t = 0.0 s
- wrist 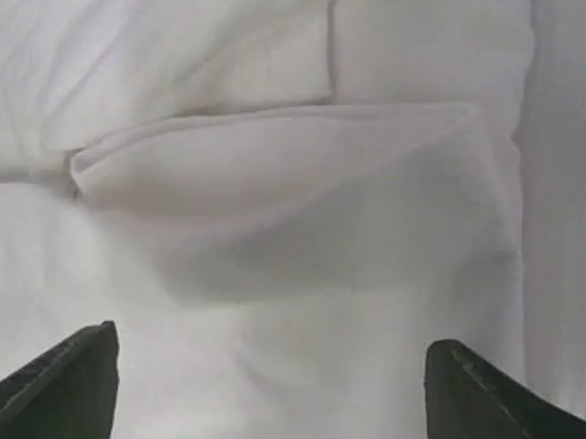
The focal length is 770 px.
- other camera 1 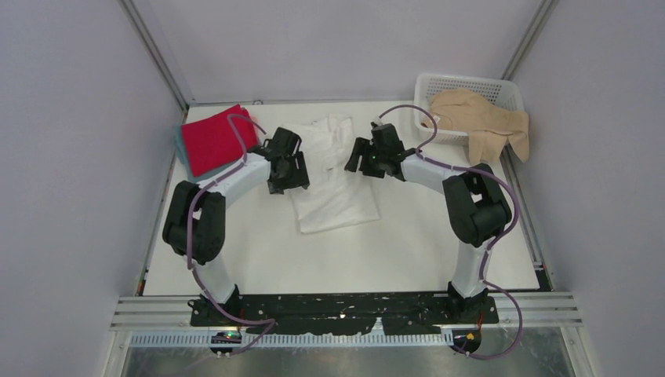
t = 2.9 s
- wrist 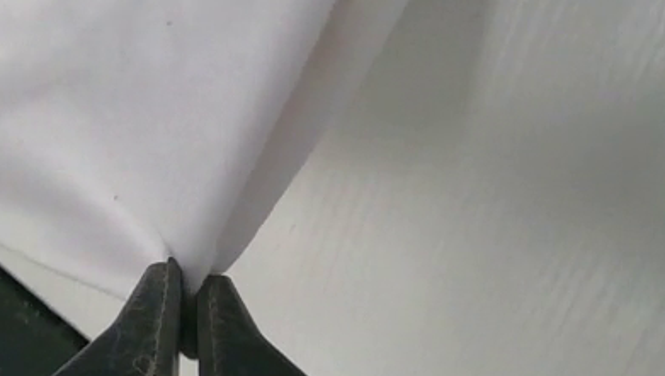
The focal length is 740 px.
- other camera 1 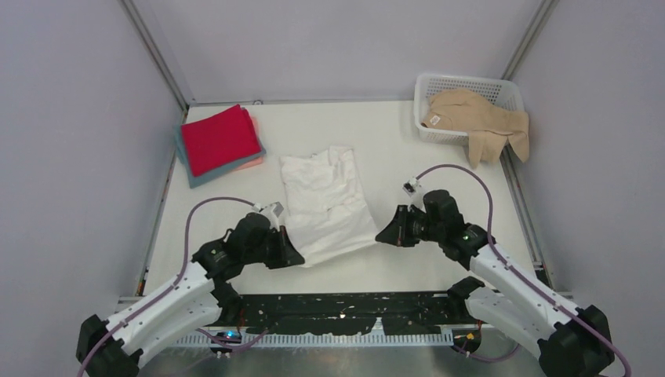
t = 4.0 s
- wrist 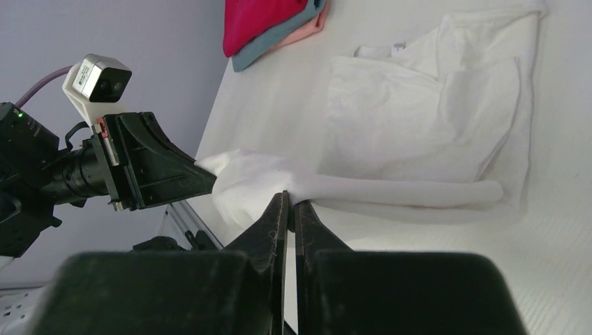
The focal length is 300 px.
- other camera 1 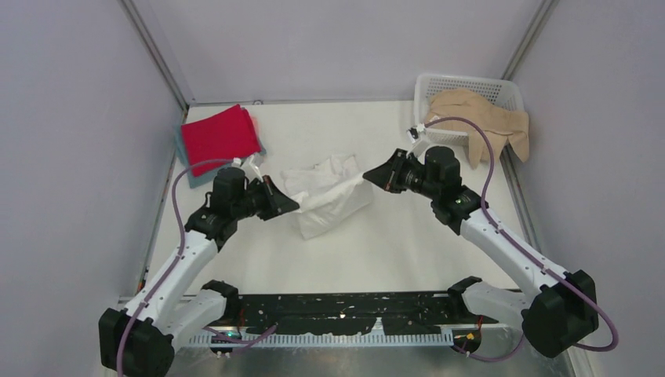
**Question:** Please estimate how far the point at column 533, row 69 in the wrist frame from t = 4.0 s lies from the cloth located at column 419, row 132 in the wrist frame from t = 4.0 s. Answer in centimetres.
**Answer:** 11.6

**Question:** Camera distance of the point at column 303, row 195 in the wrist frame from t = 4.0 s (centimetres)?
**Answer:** 13.6

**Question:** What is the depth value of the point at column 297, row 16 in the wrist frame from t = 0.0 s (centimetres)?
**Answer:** 18.3

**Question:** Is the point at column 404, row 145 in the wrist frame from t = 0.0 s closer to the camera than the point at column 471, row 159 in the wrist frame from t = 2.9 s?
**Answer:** yes

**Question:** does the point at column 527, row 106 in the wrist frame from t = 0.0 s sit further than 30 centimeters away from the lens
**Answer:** no

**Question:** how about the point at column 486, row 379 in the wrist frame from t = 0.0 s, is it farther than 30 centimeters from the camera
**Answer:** no

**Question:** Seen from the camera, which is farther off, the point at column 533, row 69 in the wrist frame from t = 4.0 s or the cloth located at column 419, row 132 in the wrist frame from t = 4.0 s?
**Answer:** cloth located at column 419, row 132 in the wrist frame from t = 4.0 s

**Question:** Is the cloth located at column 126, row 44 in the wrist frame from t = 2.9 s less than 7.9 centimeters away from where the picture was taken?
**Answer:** no

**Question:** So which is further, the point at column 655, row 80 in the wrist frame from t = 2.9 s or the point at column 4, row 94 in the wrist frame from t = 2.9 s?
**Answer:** point at column 4, row 94 in the wrist frame from t = 2.9 s

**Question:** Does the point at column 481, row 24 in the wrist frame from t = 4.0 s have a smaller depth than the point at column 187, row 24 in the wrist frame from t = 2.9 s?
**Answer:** no

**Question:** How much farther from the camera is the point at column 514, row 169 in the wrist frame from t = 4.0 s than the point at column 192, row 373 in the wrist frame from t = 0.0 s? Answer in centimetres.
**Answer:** 5.9

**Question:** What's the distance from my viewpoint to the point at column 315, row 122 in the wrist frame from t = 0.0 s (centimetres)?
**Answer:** 18.5

